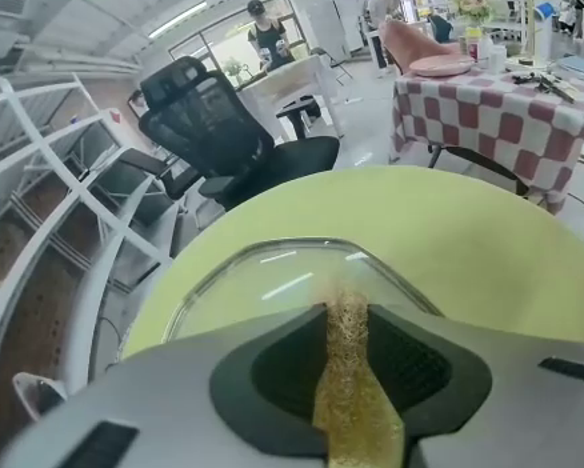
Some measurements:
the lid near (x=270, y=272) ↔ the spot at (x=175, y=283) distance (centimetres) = 18
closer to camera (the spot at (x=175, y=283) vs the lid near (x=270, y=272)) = lid near (x=270, y=272)
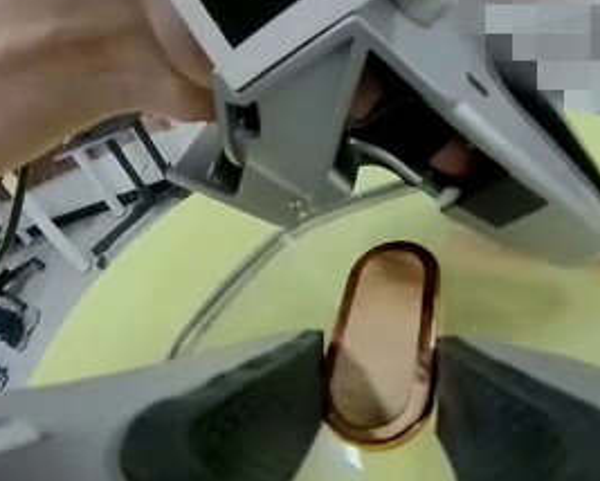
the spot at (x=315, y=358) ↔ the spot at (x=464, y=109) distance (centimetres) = 8
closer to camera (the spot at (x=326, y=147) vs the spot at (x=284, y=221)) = spot at (x=326, y=147)
